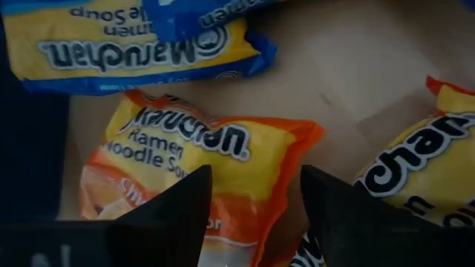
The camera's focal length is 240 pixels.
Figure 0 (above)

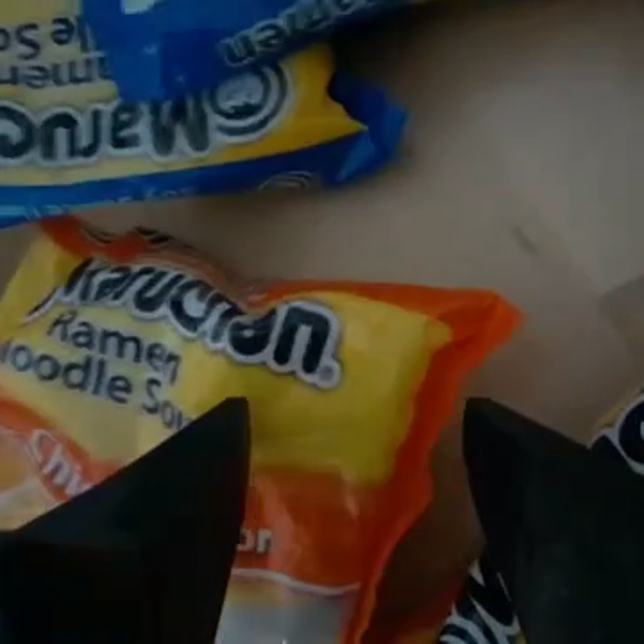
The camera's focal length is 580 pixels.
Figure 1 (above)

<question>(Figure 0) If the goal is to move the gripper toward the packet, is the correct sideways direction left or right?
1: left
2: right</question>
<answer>1</answer>
